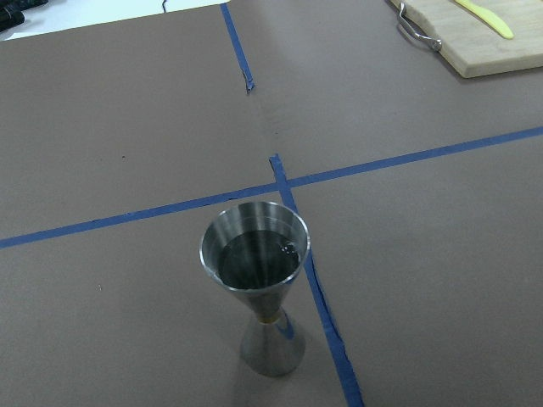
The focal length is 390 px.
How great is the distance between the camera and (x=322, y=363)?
0.25 metres

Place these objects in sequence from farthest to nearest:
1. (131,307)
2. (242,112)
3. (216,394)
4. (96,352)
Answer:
(242,112)
(131,307)
(96,352)
(216,394)

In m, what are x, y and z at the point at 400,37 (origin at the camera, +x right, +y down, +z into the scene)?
(0.164, -0.214, 0.501)

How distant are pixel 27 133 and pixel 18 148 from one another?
25 mm

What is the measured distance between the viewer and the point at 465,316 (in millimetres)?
262

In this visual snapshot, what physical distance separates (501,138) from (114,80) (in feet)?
1.43

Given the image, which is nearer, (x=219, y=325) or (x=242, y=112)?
(x=219, y=325)

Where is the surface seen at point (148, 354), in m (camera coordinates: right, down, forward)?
(-0.082, 0.099, 0.261)

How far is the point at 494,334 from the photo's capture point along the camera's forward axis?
25.3 cm

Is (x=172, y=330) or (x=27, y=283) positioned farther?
(x=27, y=283)

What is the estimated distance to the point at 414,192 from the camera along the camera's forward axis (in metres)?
0.34

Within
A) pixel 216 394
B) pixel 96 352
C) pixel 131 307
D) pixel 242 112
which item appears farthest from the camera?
pixel 242 112

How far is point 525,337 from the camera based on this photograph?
25.0 cm

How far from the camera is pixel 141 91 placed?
465 mm

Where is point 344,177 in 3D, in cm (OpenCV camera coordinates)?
(6.5, -2.5, 35.2)

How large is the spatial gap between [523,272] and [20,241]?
0.39 metres

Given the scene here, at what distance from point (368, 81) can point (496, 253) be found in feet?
0.79

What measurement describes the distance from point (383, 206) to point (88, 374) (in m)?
0.25

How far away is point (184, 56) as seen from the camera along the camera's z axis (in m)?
0.51

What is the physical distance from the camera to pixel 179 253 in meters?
0.31

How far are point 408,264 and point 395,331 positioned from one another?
0.05m

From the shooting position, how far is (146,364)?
0.843ft

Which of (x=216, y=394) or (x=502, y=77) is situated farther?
(x=502, y=77)
